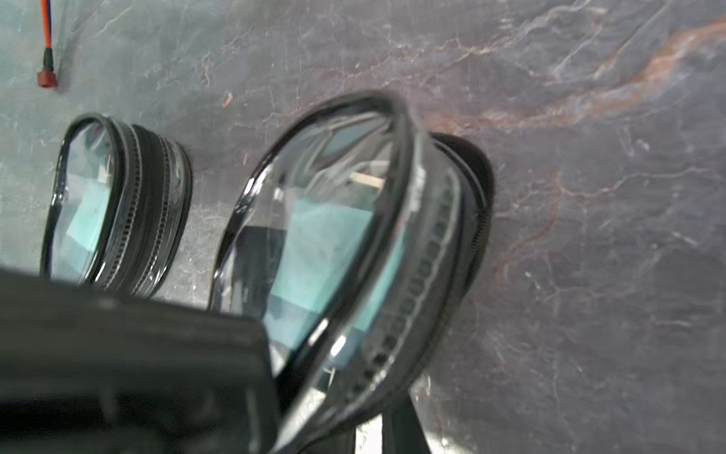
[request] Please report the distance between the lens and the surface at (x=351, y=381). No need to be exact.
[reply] 65 millimeters
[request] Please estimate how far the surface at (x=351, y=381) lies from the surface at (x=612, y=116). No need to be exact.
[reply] 122 millimeters
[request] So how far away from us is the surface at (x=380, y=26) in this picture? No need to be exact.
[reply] 140 millimeters
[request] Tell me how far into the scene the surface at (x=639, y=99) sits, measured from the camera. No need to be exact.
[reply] 100 millimeters
